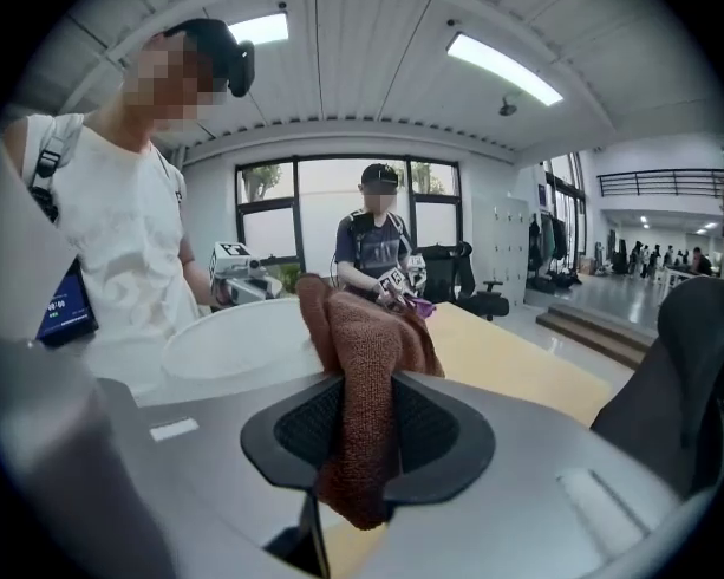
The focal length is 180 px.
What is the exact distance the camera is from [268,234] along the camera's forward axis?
246.5 centimetres

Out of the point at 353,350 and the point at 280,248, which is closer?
the point at 353,350

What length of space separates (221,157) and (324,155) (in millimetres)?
1521

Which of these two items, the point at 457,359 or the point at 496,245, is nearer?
the point at 457,359

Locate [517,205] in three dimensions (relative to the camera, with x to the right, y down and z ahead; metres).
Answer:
(2.361, -1.272, 2.009)

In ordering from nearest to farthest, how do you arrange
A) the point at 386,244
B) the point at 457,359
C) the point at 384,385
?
the point at 384,385 < the point at 457,359 < the point at 386,244

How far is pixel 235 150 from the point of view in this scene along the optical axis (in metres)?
1.807

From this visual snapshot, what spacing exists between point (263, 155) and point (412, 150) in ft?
7.224

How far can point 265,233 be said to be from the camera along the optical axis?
2450 millimetres

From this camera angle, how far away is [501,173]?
232.1cm

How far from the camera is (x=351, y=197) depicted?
251.8 centimetres

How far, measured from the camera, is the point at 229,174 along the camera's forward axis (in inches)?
77.11

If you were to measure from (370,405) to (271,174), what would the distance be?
3.112 m

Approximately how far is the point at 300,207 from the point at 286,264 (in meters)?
0.878

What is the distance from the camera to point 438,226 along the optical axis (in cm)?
273.9

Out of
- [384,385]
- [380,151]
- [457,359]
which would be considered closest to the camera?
[384,385]

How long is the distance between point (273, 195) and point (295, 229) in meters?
0.647

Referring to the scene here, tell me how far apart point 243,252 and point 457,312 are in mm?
1075

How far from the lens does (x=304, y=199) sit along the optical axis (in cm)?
240.9

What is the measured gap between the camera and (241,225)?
2.324 m

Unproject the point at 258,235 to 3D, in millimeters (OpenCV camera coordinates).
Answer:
(-1583, -807, 2440)

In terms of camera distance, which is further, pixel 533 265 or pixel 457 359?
pixel 533 265

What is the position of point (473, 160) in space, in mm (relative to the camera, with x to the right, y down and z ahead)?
(1829, -2139, 2249)
